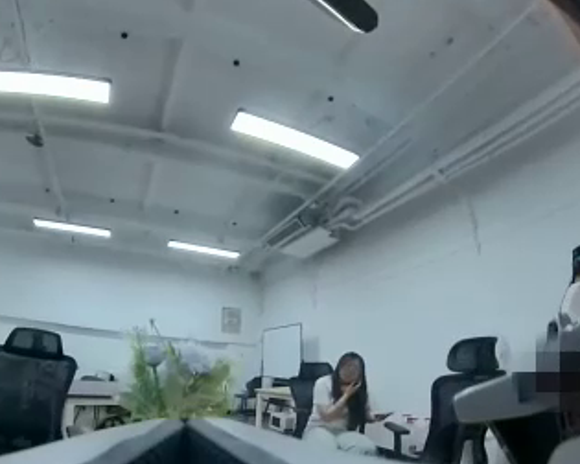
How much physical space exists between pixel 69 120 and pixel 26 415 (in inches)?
112.05

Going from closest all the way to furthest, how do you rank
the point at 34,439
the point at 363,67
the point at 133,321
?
the point at 34,439 → the point at 363,67 → the point at 133,321

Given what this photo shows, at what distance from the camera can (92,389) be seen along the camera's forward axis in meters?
1.399

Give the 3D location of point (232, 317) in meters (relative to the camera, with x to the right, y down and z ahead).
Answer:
(-1.099, 1.740, 5.453)

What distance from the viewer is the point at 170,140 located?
113.72 inches

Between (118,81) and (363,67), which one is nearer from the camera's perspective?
(118,81)

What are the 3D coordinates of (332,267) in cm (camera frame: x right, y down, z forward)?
(65.4, 53.4, 443.6)

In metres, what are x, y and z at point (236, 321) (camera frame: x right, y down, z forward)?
(-1.024, 1.821, 5.471)

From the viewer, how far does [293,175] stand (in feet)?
12.772

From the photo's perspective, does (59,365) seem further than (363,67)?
No

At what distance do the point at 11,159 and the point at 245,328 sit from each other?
5147mm

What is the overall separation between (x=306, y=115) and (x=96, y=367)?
5039 mm

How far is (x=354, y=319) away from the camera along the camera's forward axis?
12.513 ft

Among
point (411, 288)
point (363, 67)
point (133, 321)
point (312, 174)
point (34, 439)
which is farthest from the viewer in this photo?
point (133, 321)

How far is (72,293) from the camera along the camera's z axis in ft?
12.394

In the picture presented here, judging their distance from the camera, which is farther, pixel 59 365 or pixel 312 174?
pixel 312 174

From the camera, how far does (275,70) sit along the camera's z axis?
8.749ft

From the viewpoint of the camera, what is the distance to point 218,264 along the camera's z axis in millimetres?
5579

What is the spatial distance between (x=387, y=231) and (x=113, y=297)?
4543 mm

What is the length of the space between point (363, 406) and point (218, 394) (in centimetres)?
199.6

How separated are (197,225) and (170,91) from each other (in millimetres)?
2370

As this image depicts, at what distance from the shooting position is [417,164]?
3.452 m

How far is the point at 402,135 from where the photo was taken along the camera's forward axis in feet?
10.782
